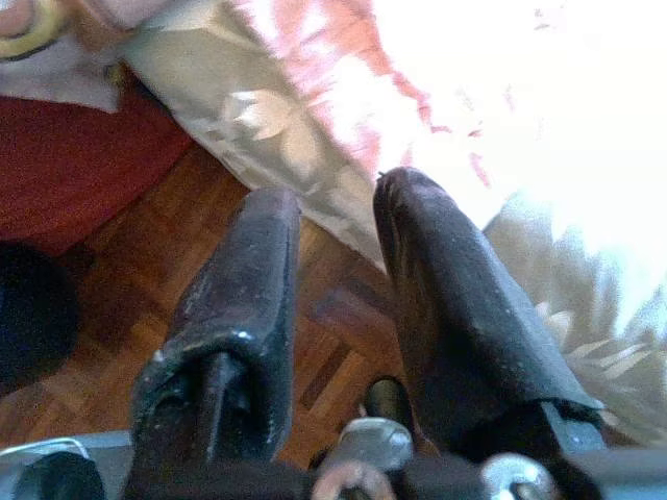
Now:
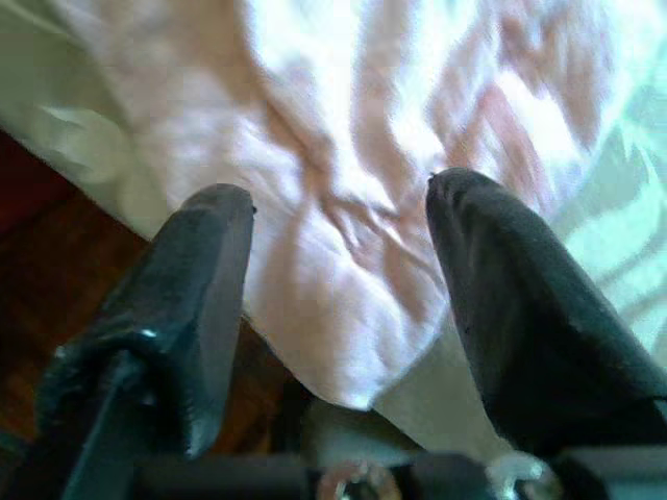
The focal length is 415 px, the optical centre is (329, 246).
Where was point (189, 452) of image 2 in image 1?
on the gripper
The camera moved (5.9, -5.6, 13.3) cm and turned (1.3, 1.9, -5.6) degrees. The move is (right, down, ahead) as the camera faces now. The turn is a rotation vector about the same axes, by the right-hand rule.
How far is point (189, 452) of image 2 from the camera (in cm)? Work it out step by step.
Same point in image 1: it moves with the camera, so can't triangulate
Depth ≈ 6.5 cm
